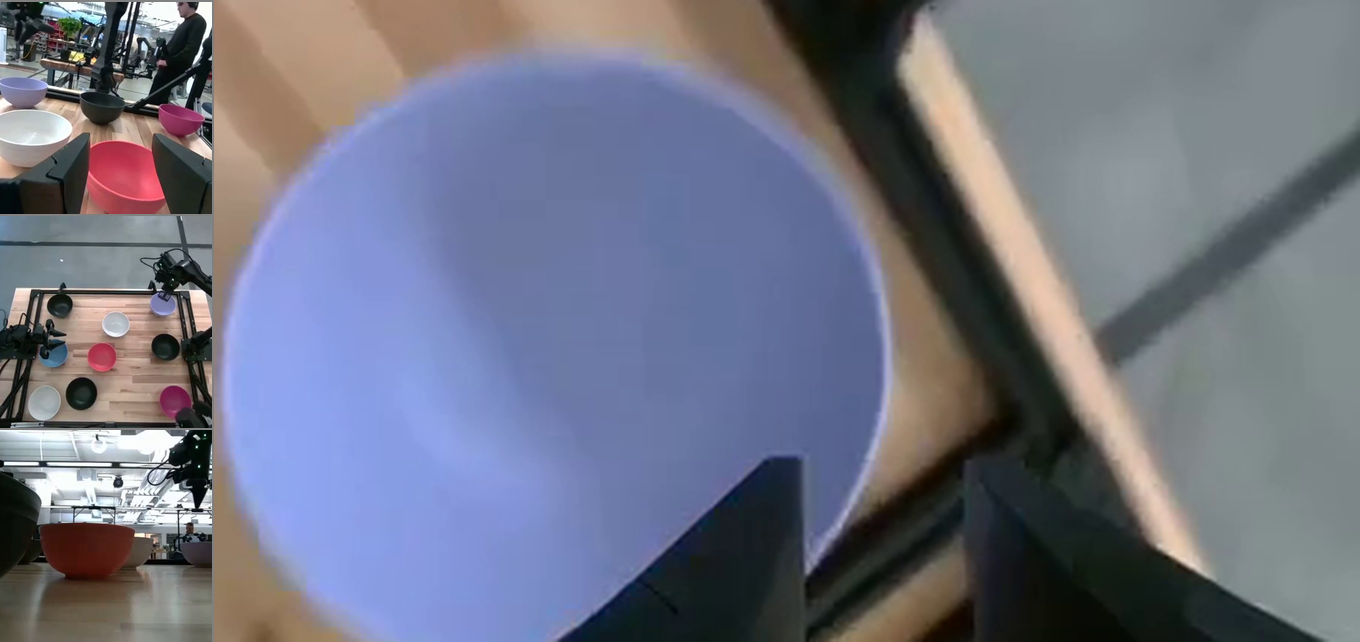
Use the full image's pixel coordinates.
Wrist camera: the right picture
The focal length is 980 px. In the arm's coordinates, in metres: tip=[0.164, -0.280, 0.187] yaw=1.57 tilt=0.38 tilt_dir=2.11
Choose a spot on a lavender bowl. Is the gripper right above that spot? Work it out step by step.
Lavender bowl: at (548, 360)
Going straight down, the gripper lands at: (641, 298)
Error right in the image ≈ -0.025 m
Error up in the image ≈ -0.018 m
Image right, in the arm's axes = (cos(yaw), sin(yaw)) = (cos(1.57), sin(1.57)) = (0.001, 1.000)
Image up, in the arm's axes = (-sin(yaw), cos(yaw)) = (-1.000, 0.001)
Move = error right * image right + error up * image up = -0.025 * (0.001, 1.000) + (-0.018) * (-1.000, 0.001) = (0.018, -0.025) m
Target = tip + move = (0.164, -0.280) + (0.018, -0.025) = (0.182, -0.305) m
Length of the move = sqrt(0.018^2 + (-0.025)^2) = 0.031 m
Lined up (within 0.02 m)? 0.031 >= 0.02, so no
